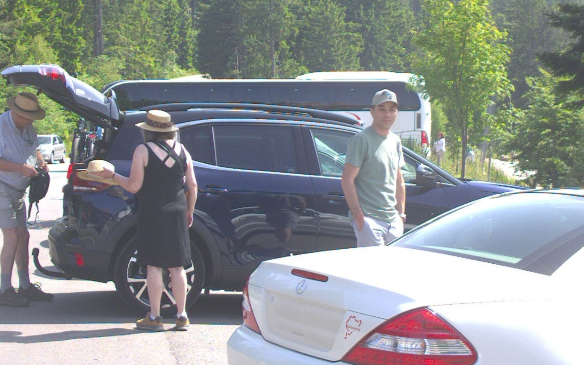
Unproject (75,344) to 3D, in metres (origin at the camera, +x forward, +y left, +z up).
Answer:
(10.10, 1.50, -1.11)

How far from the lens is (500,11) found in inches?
1063

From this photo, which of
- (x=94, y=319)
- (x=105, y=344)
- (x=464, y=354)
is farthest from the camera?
(x=94, y=319)

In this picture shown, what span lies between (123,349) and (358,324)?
4.48 m

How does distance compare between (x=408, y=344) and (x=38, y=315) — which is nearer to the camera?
(x=408, y=344)

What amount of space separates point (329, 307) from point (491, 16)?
2170 centimetres

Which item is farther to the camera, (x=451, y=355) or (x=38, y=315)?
(x=38, y=315)

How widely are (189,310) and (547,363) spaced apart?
542 cm

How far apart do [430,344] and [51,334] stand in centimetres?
576

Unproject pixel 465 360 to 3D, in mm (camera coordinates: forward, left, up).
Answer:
(5357, -630, -641)

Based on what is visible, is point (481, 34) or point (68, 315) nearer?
point (68, 315)

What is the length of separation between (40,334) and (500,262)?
5686mm

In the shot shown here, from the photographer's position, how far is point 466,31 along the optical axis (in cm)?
2705

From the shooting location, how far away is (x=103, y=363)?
9243mm

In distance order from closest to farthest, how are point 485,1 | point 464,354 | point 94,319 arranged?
point 464,354 < point 94,319 < point 485,1

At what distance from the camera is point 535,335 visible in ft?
18.2

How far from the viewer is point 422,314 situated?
17.8ft

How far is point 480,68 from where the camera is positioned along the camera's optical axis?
1054 inches

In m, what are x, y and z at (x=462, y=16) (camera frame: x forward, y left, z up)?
(27.14, -3.16, 3.05)

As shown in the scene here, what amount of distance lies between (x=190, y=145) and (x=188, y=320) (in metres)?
1.26

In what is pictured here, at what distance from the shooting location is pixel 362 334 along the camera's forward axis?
5594 millimetres

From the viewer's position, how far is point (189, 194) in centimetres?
1059

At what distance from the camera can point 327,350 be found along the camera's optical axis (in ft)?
18.7
